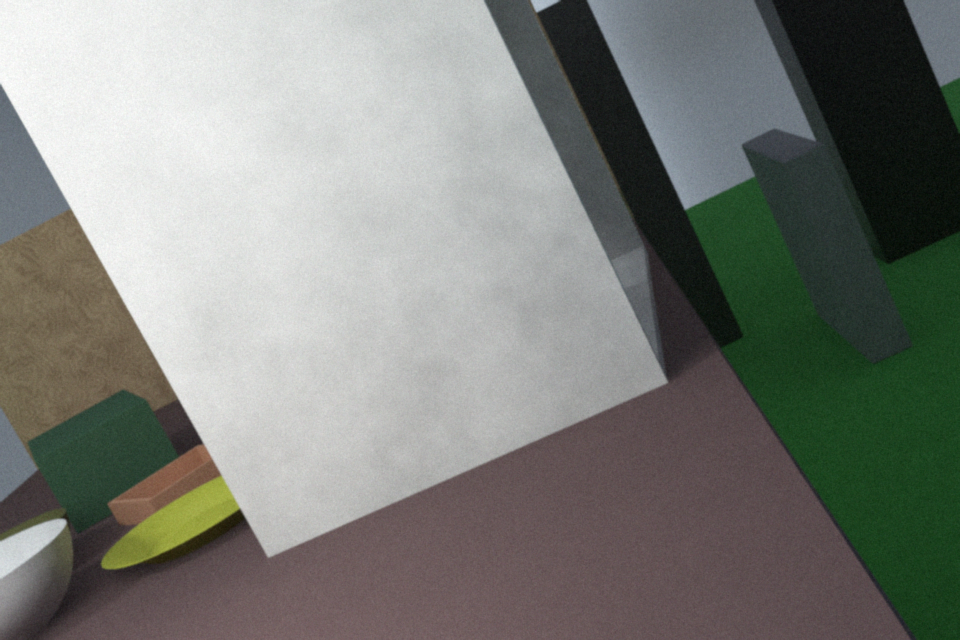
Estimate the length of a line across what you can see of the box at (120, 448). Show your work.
Actual span ≈ 12.7 cm
Edges: (51, 488), (160, 426)
Span in pixels = √((160 - 51)² + (488 - 426)²) = 125 px
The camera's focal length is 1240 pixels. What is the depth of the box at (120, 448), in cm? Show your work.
Distance = focal length × actual span / span in pixels = 1240 × 12.7 / 125 = 126.0 cm
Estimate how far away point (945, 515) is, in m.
2.01
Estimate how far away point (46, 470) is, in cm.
128.8
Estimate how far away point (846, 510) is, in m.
2.19
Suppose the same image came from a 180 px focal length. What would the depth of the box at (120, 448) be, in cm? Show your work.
Distance = focal length × actual span / span in pixels = 180 × 12.7 / 125 = 18.3 cm
